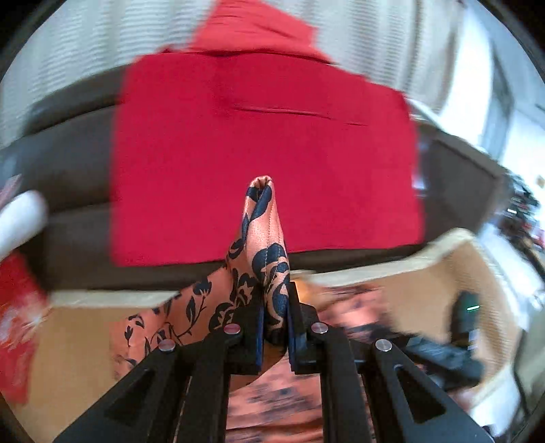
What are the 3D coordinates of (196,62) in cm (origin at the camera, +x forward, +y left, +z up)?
(39.2, 20.1, 45.8)

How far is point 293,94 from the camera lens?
18.51 inches

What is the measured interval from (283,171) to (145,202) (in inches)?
12.76

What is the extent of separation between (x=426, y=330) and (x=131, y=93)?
0.92 meters

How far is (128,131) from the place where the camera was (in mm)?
362

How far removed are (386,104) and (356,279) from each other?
2.024 ft

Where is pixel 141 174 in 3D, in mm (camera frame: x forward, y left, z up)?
(385, 287, 132)

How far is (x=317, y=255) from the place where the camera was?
500mm

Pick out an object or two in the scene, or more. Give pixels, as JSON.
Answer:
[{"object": "red snack bag", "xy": [16, 316]}, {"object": "garment", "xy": [263, 235]}]

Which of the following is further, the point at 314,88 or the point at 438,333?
the point at 314,88

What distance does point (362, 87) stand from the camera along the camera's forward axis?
53.1 cm

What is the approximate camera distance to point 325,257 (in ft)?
1.66

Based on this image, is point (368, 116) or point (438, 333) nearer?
point (438, 333)

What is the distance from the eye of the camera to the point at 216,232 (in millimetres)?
449

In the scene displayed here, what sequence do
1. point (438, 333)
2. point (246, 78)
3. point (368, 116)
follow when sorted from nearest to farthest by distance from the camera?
point (438, 333) < point (246, 78) < point (368, 116)

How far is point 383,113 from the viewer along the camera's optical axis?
561mm

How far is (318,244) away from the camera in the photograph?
51.0 centimetres

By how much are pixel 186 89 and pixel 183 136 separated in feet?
0.45
